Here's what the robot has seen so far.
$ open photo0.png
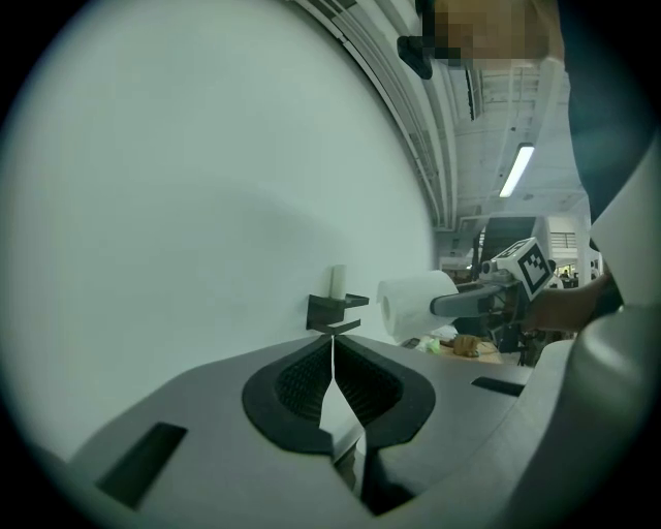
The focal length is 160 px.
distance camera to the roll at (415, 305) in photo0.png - 7.7 in
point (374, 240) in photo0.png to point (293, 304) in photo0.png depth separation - 13.4 in
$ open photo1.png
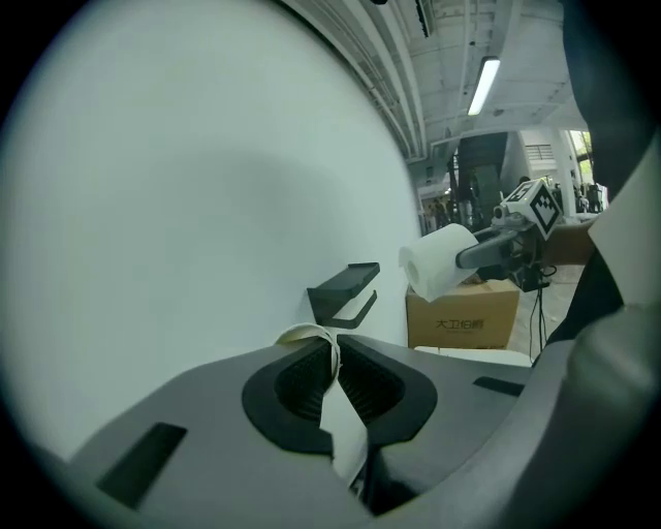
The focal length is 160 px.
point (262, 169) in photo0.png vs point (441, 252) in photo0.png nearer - point (262, 169) in photo0.png
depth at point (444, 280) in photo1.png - 7.8 in
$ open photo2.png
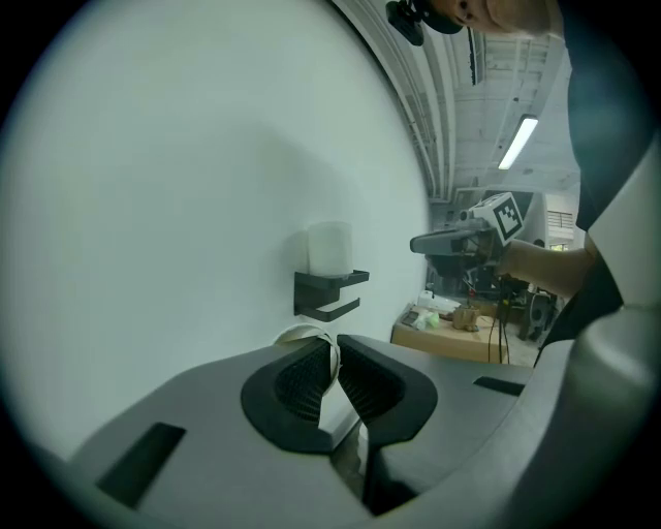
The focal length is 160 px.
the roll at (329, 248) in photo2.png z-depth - 11.5 in
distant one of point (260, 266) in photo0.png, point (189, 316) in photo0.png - point (260, 266) in photo0.png
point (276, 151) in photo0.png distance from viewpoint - 12.0 in
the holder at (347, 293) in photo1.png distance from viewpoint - 10.0 in
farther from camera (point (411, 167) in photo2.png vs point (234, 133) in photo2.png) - point (411, 167) in photo2.png
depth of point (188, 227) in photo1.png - 5.4 in
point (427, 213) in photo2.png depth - 105.7 in
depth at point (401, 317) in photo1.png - 37.5 in
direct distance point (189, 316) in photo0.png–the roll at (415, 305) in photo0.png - 13.6 in
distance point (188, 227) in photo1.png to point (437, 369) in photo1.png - 9.5 in
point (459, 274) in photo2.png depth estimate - 9.5 in
